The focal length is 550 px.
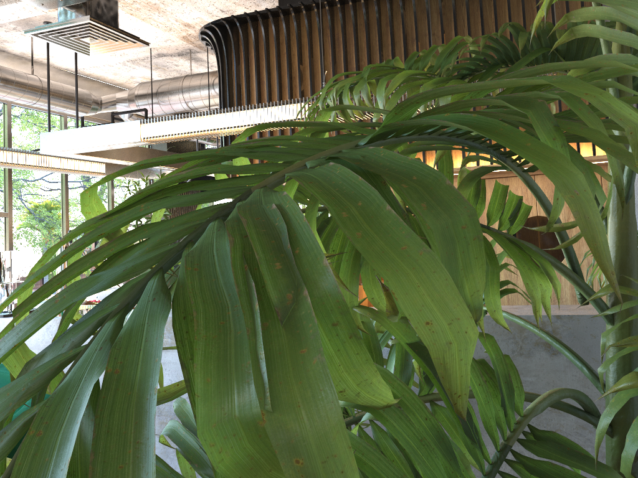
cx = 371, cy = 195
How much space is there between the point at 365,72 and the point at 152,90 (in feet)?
23.4

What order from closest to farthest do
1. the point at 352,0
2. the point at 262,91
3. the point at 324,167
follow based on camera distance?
the point at 324,167 < the point at 352,0 < the point at 262,91

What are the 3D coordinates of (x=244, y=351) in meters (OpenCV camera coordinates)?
(-0.06, 0.08, 0.28)

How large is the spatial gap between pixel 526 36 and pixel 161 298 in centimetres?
151

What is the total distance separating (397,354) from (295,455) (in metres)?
1.11

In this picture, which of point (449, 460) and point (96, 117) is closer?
point (449, 460)

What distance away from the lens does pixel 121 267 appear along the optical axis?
1.37 feet

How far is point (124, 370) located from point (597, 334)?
8.00 ft

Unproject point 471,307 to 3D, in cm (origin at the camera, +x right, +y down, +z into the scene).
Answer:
(7, 8, 41)

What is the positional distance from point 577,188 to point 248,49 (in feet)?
15.6

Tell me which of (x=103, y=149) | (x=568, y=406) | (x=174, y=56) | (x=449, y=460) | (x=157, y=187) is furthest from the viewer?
(x=174, y=56)

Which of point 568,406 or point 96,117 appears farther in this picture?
point 96,117

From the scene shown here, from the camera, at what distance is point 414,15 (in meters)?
4.29

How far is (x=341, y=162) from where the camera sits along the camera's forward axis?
1.56 ft

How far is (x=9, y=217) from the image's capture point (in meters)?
7.81

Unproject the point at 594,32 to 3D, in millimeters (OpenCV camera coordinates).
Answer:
(535, -391, 1333)

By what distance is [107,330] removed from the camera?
354mm

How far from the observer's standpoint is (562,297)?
437 centimetres

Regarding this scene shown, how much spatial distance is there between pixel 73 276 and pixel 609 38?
125 cm

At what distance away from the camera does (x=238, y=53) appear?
484 cm

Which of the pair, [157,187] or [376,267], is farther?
[157,187]

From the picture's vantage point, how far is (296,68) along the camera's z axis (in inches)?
184

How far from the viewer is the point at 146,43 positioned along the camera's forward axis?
4399mm
